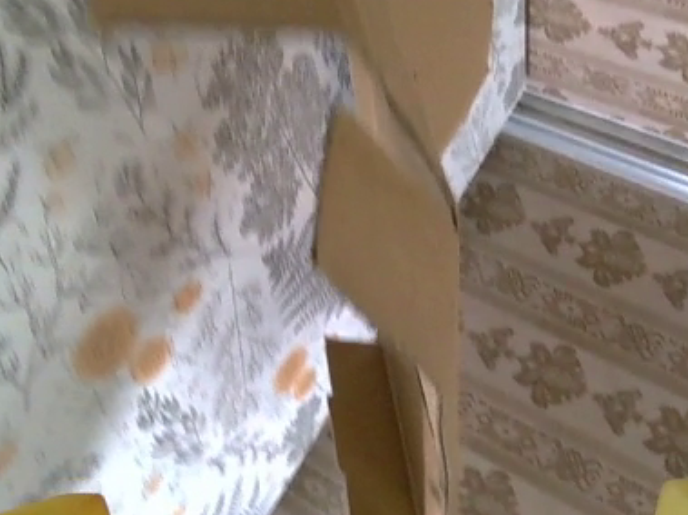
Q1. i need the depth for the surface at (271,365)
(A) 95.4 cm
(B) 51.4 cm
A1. (B) 51.4 cm

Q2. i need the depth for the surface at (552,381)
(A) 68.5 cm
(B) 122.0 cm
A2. (A) 68.5 cm

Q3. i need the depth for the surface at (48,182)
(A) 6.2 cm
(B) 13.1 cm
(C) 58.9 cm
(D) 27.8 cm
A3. (D) 27.8 cm

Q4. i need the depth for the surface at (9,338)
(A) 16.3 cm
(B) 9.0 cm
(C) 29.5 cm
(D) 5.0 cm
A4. (C) 29.5 cm

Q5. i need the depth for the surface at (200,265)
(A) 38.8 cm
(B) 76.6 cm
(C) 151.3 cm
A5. (A) 38.8 cm

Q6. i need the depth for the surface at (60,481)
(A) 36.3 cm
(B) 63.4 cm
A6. (A) 36.3 cm

